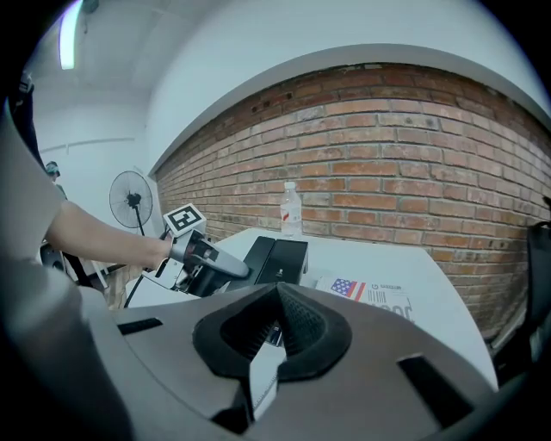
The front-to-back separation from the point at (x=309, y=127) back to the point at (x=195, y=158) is 45.2 cm.
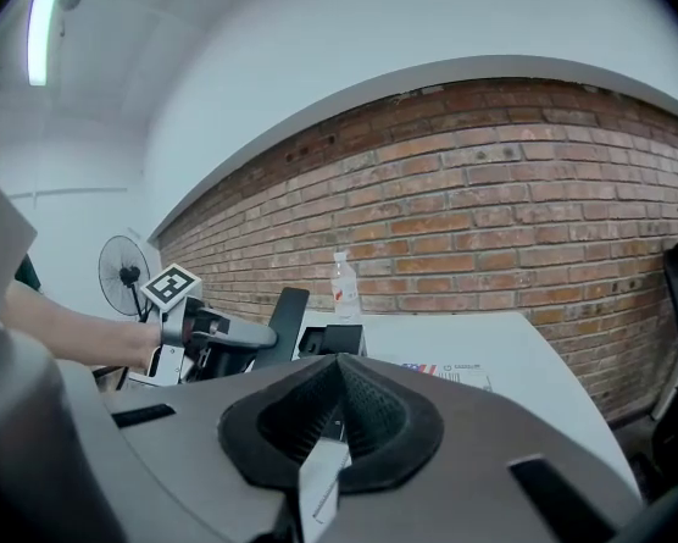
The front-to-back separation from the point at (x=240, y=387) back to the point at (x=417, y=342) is 35.1 cm.
